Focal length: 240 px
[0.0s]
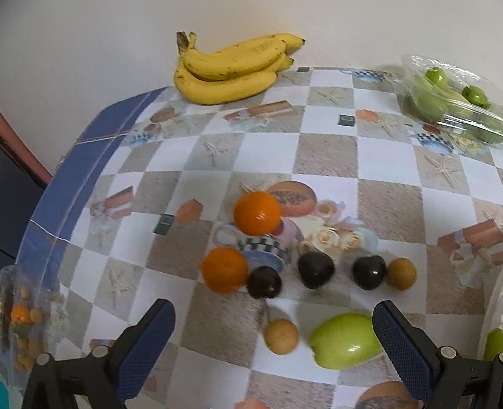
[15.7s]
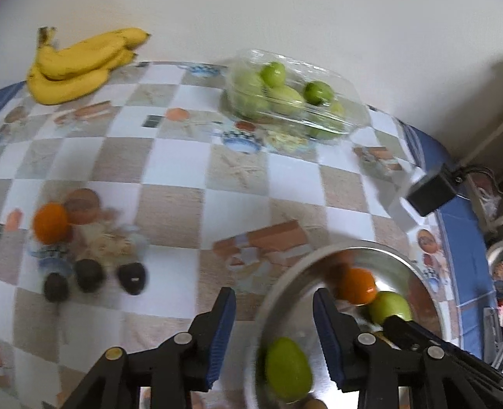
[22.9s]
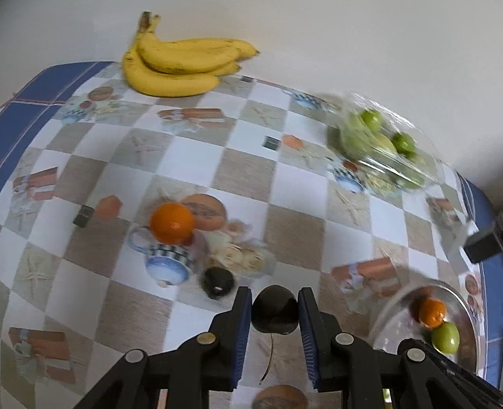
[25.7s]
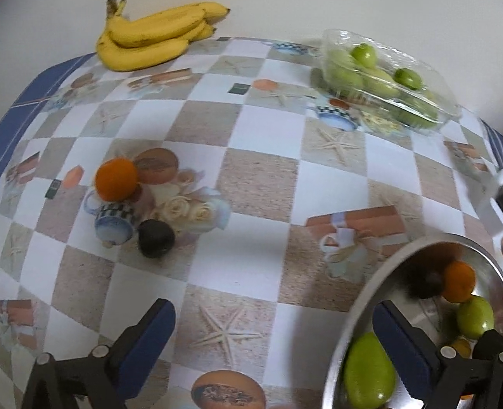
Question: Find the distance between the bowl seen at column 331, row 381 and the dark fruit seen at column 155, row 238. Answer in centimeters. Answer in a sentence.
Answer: My estimate is 14.9 centimetres.

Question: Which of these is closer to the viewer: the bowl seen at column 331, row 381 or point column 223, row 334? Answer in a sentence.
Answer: The bowl seen at column 331, row 381 is in front.

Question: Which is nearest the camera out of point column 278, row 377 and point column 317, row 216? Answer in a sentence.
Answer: Point column 278, row 377 is closest.

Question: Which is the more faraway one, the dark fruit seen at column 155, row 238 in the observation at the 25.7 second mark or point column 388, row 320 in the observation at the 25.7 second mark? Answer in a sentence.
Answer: The more distant is the dark fruit seen at column 155, row 238 in the observation at the 25.7 second mark.

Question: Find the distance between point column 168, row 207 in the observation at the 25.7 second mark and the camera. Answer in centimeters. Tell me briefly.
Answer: Maybe 19.0 centimetres.

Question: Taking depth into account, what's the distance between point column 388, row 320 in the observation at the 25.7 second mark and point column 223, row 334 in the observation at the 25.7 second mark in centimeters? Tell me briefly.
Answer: About 11.1 centimetres apart.

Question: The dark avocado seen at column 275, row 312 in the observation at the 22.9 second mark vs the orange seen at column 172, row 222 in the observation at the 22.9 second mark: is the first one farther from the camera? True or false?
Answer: false

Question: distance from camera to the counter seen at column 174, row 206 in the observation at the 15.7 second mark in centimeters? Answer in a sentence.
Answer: It's 22.0 centimetres away.

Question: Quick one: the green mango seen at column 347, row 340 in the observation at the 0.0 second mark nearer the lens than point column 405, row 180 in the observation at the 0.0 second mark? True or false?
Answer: true

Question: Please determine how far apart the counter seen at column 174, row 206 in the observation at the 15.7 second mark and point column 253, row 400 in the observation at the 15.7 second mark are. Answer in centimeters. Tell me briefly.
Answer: Best guess: 18.0 centimetres.

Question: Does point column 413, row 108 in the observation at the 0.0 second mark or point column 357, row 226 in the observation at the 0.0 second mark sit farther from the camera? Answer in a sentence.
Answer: The farther one is point column 413, row 108 in the observation at the 0.0 second mark.

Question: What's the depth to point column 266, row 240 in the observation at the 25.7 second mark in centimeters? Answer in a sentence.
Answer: Its depth is about 17.8 centimetres.

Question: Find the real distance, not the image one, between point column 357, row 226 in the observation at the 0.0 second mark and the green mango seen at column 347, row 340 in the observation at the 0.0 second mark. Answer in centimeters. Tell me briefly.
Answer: Straight line: 10.3 centimetres.

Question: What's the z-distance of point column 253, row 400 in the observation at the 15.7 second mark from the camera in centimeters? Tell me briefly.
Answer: 12.5 centimetres from the camera.

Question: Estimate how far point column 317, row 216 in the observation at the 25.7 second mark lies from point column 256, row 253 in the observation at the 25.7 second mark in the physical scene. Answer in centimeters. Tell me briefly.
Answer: Best guess: 5.8 centimetres.

